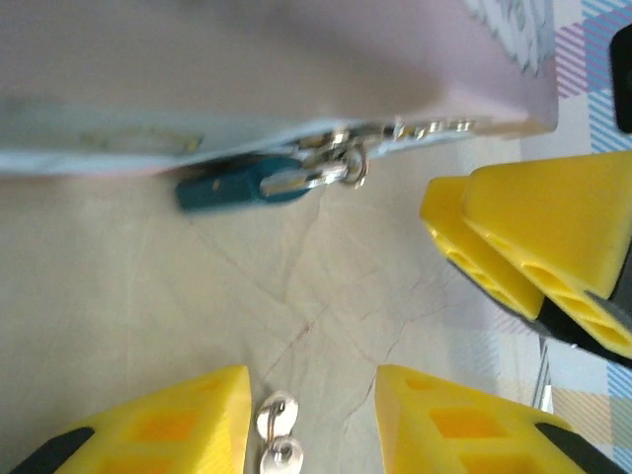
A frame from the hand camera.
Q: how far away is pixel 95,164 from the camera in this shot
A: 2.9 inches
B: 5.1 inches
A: A: 2.9 inches
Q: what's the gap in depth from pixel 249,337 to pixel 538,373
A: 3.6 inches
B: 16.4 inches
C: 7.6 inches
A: B: 16.4 inches
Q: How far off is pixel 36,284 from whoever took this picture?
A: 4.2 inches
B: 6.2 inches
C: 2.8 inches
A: C: 2.8 inches
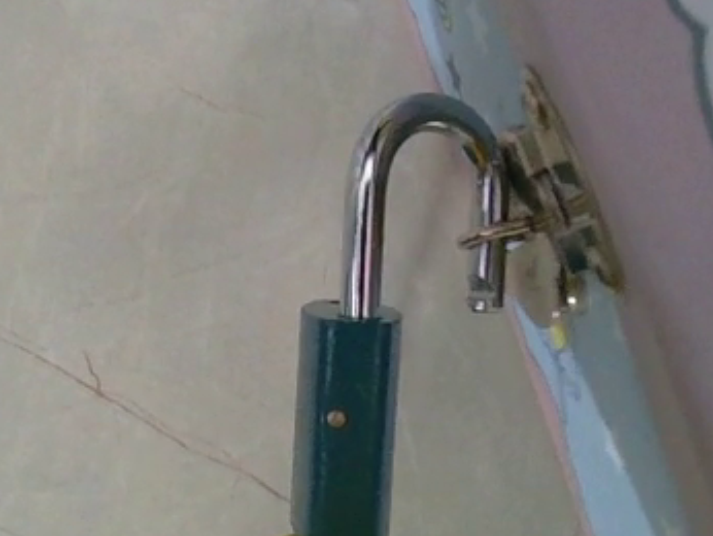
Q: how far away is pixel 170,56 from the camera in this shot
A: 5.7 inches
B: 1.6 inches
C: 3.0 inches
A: A: 5.7 inches
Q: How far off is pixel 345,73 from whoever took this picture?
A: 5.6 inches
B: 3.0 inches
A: A: 5.6 inches
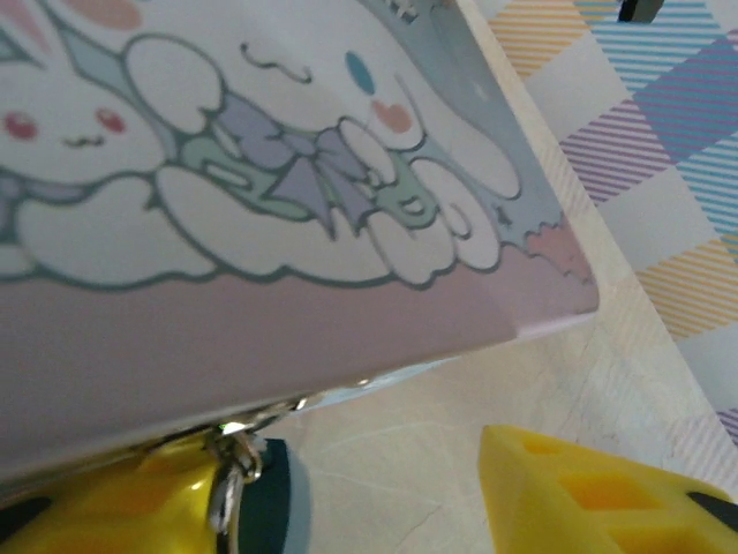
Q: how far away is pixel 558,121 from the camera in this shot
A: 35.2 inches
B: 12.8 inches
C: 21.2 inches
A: C: 21.2 inches
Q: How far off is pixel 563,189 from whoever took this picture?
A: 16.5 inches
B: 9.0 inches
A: A: 16.5 inches
